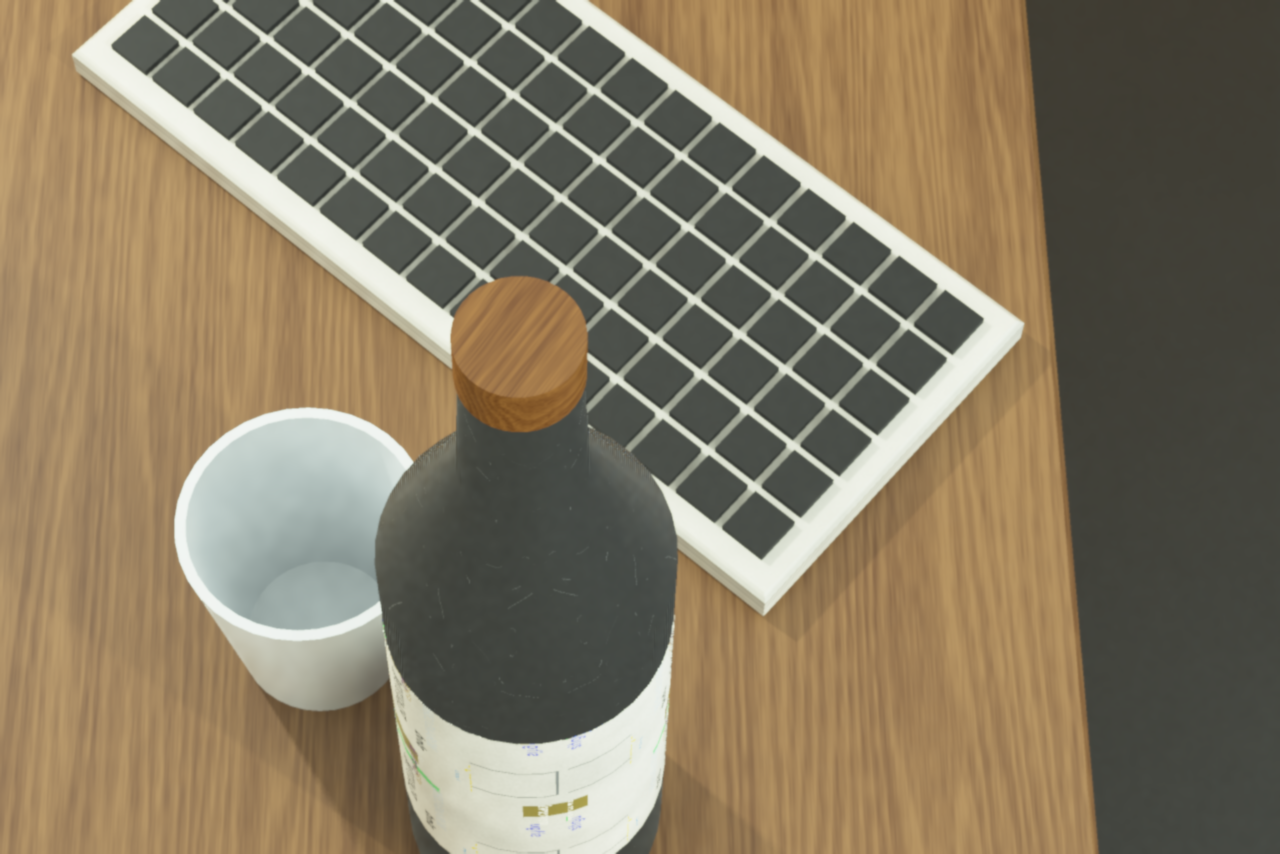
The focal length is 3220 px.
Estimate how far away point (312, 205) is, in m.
1.04
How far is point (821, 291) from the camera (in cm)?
103.2
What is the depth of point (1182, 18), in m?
2.12
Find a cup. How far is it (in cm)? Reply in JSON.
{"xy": [294, 550], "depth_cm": 99.3}
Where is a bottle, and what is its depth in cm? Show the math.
Location: (528, 601)
Opposite edges: (375, 565), (677, 565)
Apparent size = 677 − 375 = 302 px
True size ≈ 7.5 cm
Distance = focal length × true size / apparent size = 3220 × 7.5 / 302 = 80.0 cm
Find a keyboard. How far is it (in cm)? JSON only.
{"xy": [601, 198], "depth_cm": 104.6}
